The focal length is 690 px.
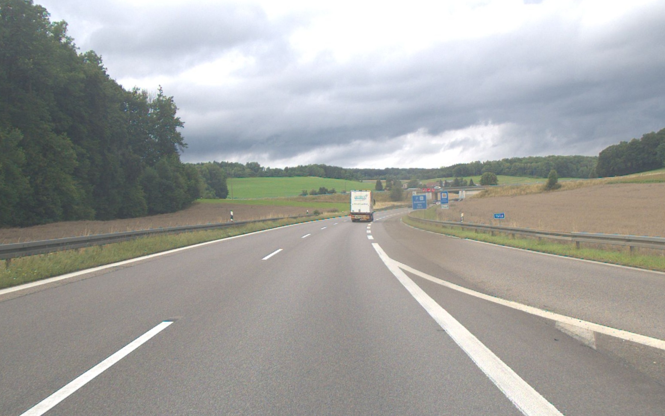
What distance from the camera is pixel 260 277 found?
51.6ft

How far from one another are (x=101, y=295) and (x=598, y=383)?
8.93 metres

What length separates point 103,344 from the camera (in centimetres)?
782

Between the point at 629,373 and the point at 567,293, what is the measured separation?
6.78 m

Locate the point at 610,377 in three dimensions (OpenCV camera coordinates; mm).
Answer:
(2557, 1485, 6311)

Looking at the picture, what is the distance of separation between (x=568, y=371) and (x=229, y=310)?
5.40 meters

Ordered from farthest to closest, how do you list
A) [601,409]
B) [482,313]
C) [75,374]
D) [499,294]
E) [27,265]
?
[27,265] > [499,294] > [482,313] > [75,374] > [601,409]

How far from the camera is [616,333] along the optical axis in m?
8.71

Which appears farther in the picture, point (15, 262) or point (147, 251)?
point (147, 251)

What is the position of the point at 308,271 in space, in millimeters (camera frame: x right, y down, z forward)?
(-605, 1534, 17335)

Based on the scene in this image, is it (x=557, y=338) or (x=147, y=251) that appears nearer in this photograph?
(x=557, y=338)

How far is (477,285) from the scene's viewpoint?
14514 mm

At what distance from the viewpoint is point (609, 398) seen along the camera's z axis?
573cm

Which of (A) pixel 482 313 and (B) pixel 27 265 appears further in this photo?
(B) pixel 27 265

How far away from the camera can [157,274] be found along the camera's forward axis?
16338mm

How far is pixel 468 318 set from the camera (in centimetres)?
1007

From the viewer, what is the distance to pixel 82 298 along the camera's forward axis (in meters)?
12.0

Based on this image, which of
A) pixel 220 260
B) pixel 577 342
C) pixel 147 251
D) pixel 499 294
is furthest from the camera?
pixel 147 251

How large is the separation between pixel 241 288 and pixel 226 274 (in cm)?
271

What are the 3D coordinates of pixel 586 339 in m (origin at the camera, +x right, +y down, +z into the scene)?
(3.09, 1.53, 8.36)

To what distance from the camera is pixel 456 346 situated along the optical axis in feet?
25.5

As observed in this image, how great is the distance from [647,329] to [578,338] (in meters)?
1.25

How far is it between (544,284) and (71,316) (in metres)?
9.48
